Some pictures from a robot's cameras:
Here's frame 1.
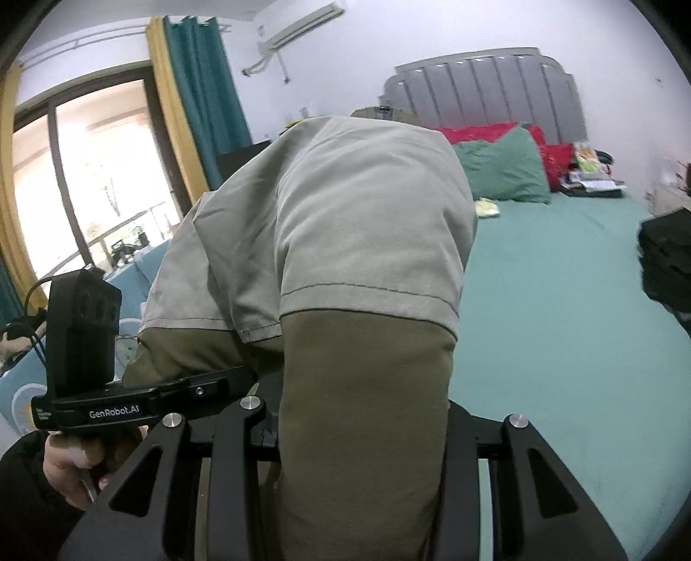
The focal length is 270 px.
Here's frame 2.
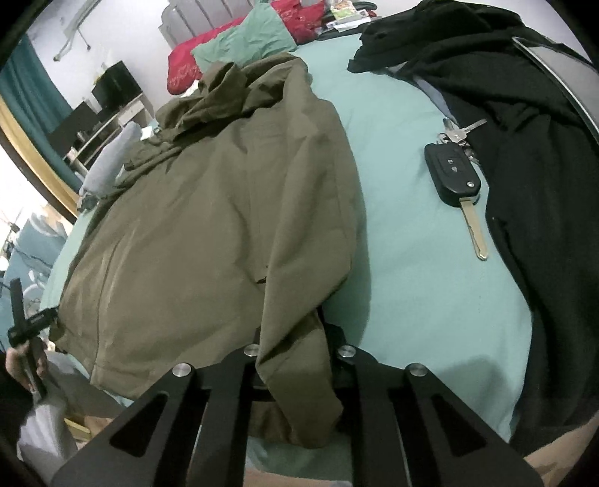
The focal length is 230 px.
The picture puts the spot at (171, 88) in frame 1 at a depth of 107 centimetres.
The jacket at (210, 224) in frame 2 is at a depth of 19 centimetres.
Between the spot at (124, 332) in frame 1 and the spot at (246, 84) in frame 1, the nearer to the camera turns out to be the spot at (124, 332) in frame 1.
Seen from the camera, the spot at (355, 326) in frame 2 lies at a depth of 11 centimetres.
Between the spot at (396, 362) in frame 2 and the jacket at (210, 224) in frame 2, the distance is 17 centimetres.
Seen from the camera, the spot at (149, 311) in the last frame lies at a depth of 16 centimetres.
